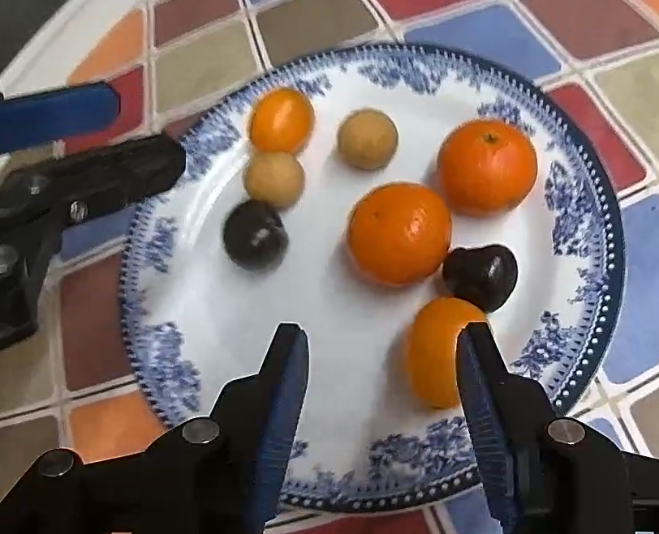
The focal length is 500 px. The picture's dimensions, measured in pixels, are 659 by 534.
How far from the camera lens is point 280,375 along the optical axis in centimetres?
10.3

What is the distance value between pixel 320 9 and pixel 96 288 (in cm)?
21.5

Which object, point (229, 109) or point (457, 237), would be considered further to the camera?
point (229, 109)

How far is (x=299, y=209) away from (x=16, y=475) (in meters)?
0.20

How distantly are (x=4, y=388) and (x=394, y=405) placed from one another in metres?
0.21

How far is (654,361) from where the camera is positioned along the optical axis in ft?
0.53

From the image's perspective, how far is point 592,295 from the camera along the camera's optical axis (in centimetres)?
16.6

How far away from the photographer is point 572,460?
0.07 metres

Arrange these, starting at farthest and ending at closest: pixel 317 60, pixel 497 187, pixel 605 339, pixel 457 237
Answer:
pixel 317 60, pixel 457 237, pixel 497 187, pixel 605 339

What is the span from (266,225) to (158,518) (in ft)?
0.48

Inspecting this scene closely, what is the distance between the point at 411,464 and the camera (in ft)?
0.53

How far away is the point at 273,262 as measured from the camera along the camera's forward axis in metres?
0.21

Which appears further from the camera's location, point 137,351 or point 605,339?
point 137,351

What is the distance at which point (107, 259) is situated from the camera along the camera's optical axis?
246 millimetres

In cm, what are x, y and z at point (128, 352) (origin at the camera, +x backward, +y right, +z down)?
(-20.4, -8.7, 3.9)

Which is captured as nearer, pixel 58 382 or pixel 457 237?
pixel 457 237

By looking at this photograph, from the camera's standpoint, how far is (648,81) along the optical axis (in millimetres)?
210

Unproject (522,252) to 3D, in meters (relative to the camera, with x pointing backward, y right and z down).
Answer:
(-0.189, 0.076, -0.005)

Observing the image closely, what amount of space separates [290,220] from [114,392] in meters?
0.12

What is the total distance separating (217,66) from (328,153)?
4.45 inches

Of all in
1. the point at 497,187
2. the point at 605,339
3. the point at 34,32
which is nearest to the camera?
the point at 605,339

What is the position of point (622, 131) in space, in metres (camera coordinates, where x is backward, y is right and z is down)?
(-0.203, 0.139, -0.062)

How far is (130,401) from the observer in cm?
21.0
